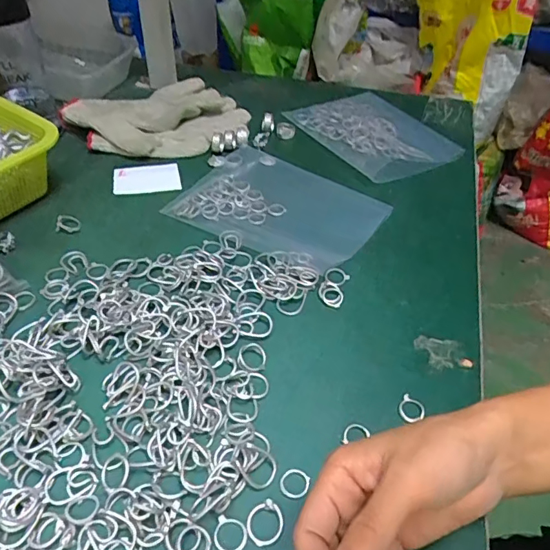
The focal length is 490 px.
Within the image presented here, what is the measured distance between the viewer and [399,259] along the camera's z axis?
478 mm

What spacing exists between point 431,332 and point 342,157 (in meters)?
0.270

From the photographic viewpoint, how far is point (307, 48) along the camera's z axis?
1.620 metres

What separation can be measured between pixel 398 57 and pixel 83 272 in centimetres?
151.7

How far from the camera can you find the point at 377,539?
0.693 feet

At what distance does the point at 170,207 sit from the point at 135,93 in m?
0.312

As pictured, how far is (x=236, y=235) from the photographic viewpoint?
0.490m

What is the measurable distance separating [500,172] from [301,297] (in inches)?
55.04

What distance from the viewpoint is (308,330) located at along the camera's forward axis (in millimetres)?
413

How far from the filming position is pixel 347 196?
0.538 metres

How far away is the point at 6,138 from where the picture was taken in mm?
505

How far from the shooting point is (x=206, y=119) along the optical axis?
0.659 meters

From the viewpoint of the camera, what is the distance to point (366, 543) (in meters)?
0.212

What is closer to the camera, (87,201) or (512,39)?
(87,201)

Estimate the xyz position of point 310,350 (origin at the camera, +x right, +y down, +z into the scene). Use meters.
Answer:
(0.028, 0.061, 0.399)

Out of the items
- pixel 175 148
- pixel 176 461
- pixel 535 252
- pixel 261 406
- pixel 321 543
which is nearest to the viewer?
pixel 321 543

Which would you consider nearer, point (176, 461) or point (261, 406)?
point (176, 461)

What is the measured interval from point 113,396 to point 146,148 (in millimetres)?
339

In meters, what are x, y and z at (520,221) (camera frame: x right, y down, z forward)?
(0.810, -0.176, 1.631)

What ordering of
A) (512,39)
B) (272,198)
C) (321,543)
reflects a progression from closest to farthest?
1. (321,543)
2. (272,198)
3. (512,39)

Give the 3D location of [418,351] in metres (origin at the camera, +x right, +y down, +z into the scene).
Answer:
(0.116, 0.062, 0.400)

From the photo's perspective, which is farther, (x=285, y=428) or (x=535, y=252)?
(x=535, y=252)

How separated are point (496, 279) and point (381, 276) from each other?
115.7cm
